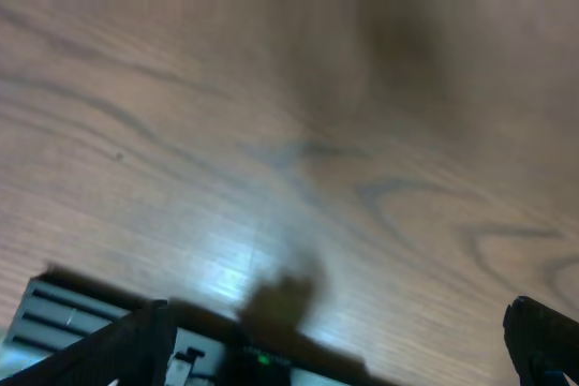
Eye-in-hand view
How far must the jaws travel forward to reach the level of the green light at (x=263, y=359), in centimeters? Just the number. 13.4
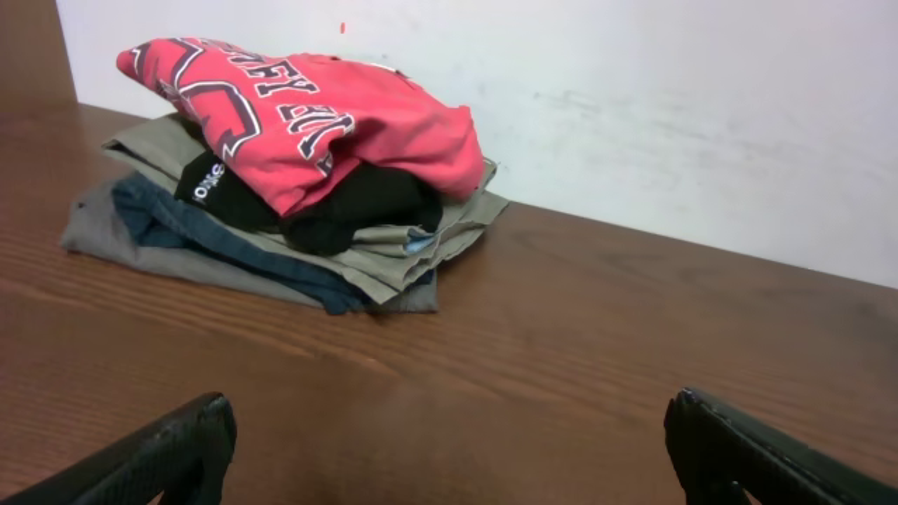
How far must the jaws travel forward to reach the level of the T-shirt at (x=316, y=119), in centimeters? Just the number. 25.3
